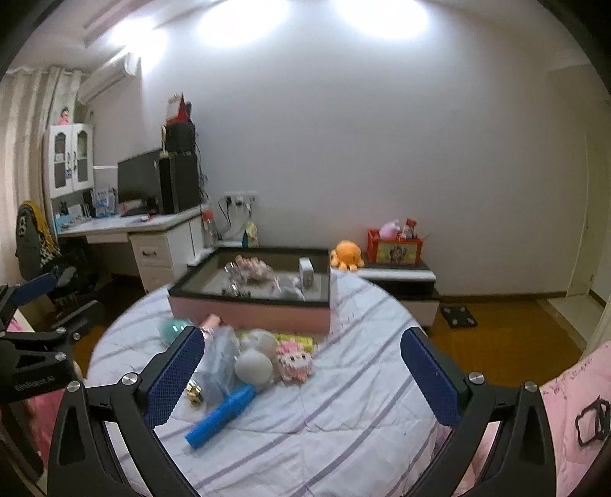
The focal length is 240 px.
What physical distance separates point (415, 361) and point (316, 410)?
18.0 cm

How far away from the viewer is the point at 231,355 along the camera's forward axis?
0.845 feet

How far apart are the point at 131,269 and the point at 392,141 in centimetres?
249.9

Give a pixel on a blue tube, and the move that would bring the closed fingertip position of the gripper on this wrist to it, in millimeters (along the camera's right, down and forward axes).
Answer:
[222, 417], offset (-82, 122, 64)

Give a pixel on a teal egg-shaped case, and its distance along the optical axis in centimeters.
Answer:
(173, 330), 31.0 centimeters

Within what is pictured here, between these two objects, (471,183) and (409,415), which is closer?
(409,415)

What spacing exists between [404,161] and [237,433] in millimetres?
1567

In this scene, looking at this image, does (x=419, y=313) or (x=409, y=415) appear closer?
(x=409, y=415)

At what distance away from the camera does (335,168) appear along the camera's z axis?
1.383 meters

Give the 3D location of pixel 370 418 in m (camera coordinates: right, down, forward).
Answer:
(0.075, 0.167, 0.204)

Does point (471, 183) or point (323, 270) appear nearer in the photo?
point (323, 270)

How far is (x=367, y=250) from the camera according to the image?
1.482 meters

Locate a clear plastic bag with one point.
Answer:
[220, 363]

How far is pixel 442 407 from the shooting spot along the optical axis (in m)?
0.062

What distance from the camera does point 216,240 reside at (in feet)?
5.100

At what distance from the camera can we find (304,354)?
280 mm

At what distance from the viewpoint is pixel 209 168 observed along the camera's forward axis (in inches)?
57.44

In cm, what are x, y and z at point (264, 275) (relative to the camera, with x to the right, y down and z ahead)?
(-7.8, 2.9, 49.6)

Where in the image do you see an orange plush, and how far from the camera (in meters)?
[346, 255], 1.273 meters

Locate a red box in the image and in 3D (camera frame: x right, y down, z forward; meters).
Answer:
[395, 249], at (0.560, -0.078, 1.310)

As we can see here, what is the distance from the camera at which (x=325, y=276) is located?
528mm

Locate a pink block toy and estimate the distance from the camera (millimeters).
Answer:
(295, 361), 266 millimeters

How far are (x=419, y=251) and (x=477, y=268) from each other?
723mm
